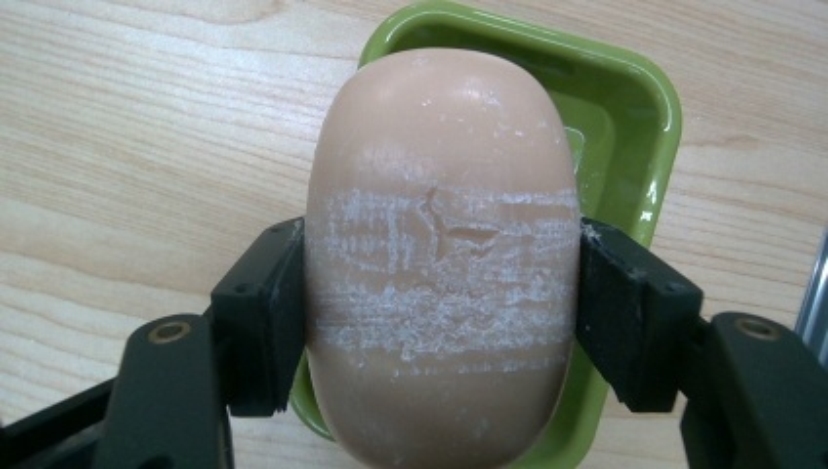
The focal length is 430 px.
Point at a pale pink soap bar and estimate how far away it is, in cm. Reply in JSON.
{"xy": [440, 243], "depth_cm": 6.9}
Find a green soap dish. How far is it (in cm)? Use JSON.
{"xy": [625, 108], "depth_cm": 13.1}
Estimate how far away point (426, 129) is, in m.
0.069
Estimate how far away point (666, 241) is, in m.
0.157
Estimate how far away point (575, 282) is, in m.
0.083
